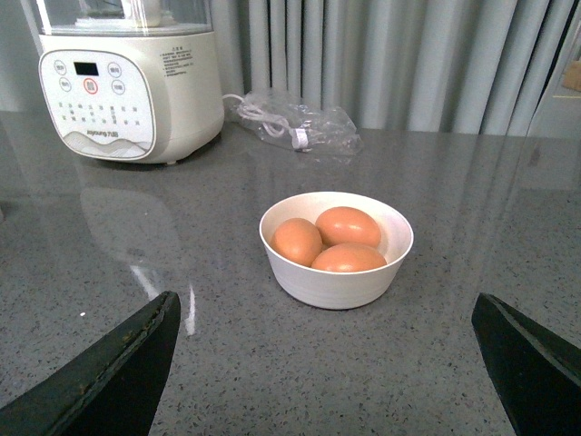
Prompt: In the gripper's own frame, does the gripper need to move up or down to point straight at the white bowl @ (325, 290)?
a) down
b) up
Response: a

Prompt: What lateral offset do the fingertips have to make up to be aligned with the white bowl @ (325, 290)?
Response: 15 mm right

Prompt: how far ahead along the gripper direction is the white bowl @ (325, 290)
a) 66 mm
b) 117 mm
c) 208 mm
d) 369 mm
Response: b

